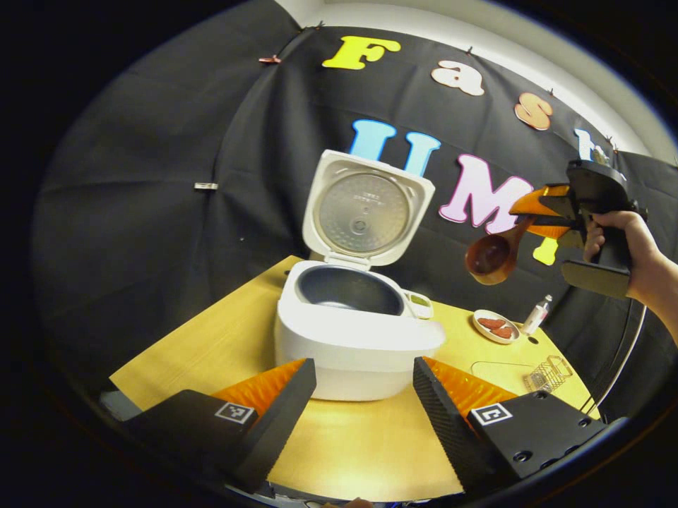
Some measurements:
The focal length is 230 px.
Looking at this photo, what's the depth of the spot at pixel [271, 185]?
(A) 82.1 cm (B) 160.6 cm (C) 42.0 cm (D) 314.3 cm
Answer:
(A) 82.1 cm
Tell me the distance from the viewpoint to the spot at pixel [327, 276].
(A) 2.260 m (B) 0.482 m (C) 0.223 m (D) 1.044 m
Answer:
(B) 0.482 m
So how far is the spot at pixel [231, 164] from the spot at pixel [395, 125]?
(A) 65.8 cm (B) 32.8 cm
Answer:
(A) 65.8 cm
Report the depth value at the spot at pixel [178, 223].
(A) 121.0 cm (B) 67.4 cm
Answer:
(B) 67.4 cm
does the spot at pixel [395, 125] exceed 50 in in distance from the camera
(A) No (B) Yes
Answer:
(A) No
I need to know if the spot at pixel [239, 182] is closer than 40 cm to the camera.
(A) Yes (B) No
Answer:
(B) No
